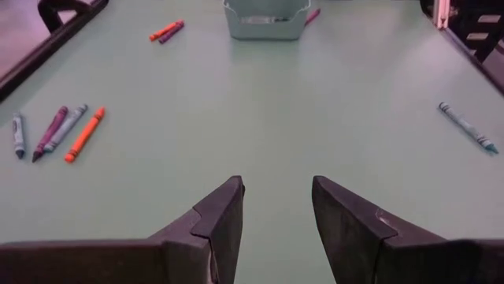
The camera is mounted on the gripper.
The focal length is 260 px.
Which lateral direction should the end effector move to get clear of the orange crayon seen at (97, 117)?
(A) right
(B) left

A

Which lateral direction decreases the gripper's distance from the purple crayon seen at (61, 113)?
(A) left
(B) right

A

